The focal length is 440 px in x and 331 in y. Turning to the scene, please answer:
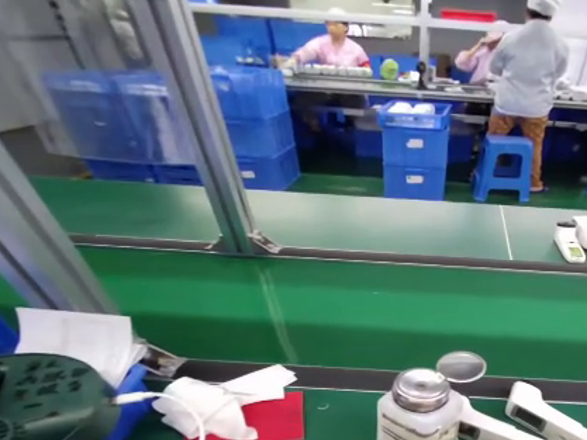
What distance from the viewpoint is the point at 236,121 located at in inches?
127.27

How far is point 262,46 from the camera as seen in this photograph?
4679 millimetres

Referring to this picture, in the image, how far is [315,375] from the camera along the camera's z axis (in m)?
0.448

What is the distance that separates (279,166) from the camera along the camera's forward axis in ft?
11.362

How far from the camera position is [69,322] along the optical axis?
46.0cm

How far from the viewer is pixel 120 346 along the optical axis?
0.436m

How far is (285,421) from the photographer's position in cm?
38.5
